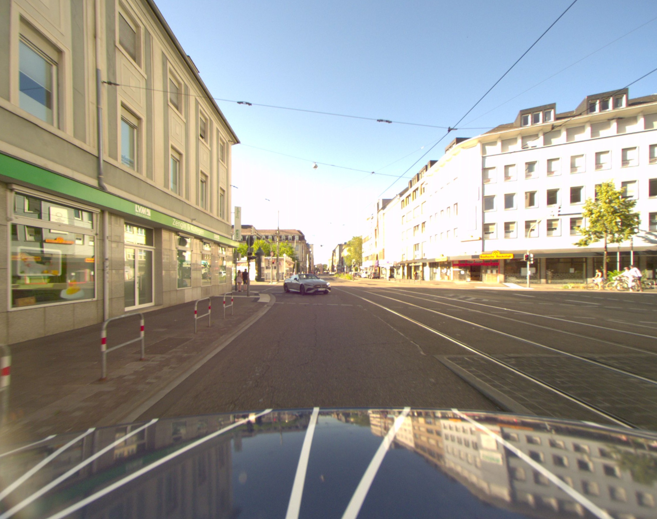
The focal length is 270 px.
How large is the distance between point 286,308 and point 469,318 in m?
7.06

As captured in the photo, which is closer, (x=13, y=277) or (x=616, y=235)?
(x=13, y=277)

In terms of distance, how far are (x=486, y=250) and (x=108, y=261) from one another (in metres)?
33.1

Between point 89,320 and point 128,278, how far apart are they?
2300 millimetres

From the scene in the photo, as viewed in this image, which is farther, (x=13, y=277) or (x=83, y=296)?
(x=83, y=296)

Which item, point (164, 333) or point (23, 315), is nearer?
point (23, 315)

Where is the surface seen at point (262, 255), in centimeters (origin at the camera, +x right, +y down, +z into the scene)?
(-1013, -50, 4040)

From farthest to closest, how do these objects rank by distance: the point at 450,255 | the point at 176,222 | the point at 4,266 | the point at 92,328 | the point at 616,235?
the point at 450,255
the point at 616,235
the point at 176,222
the point at 92,328
the point at 4,266

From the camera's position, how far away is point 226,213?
18.3 metres

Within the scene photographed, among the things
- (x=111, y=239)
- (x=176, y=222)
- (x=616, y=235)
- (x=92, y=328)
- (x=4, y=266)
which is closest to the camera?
(x=4, y=266)

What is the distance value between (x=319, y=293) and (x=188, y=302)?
293 inches

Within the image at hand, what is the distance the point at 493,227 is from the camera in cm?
3060

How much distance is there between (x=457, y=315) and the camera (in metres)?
9.43

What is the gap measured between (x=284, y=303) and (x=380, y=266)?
214 feet

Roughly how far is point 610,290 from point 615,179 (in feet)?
42.9

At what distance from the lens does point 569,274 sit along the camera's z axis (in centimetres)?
2798

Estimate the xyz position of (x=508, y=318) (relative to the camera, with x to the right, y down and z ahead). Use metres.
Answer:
(5.84, 1.94, 8.92)

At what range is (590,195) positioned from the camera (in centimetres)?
2762

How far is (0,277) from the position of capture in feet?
16.4

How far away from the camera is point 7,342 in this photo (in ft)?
16.7

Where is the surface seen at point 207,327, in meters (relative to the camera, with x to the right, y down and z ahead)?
(-3.68, 2.06, 7.89)

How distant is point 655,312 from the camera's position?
1093 centimetres

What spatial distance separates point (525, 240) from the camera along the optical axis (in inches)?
1154
